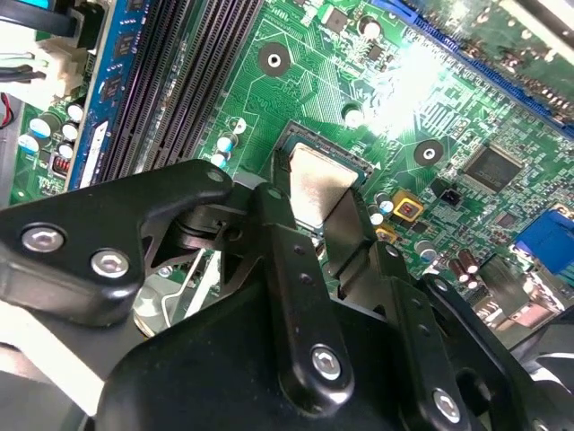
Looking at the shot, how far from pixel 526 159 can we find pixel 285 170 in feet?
0.348

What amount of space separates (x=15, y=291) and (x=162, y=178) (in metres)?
0.045

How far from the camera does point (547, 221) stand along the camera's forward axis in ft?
0.537

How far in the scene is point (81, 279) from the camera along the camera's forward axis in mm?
60

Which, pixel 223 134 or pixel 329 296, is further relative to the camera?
pixel 223 134

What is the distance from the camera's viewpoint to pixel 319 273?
8.7 cm

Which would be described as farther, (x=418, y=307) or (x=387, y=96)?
(x=387, y=96)

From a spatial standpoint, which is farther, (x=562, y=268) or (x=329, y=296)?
(x=562, y=268)

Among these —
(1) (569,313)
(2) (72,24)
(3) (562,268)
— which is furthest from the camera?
(3) (562,268)

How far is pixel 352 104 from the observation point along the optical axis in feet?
0.466

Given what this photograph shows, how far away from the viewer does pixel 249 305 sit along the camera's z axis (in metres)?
0.075

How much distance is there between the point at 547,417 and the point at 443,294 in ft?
0.135

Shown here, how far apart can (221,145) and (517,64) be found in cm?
10.1

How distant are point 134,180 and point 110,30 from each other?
50mm

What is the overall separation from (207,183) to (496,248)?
152 mm

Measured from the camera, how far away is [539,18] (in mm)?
62

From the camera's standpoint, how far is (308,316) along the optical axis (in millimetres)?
72

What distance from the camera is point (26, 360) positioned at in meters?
0.064

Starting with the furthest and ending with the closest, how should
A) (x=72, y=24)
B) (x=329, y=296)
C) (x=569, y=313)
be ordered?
(x=569, y=313) → (x=72, y=24) → (x=329, y=296)

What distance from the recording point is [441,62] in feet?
0.436

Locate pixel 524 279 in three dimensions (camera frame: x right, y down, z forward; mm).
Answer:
(115, 32, 169)

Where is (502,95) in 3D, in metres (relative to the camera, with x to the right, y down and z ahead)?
(0.086, -0.047, 0.140)

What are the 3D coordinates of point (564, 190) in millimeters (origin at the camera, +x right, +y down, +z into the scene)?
(127, -10, 160)
